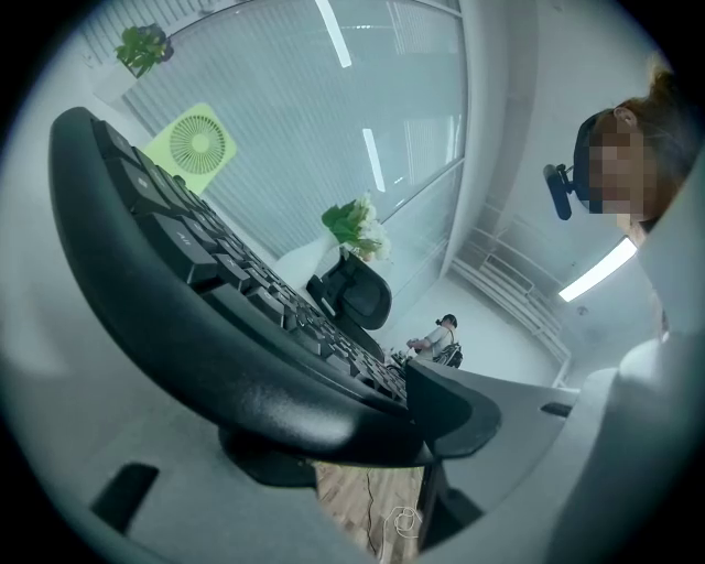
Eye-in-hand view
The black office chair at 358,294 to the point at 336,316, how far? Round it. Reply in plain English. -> Looks like 0.1 metres.
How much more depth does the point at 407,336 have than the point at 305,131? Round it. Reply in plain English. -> 2.0 metres more distance.
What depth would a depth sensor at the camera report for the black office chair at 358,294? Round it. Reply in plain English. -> I'd say 0.5 metres.
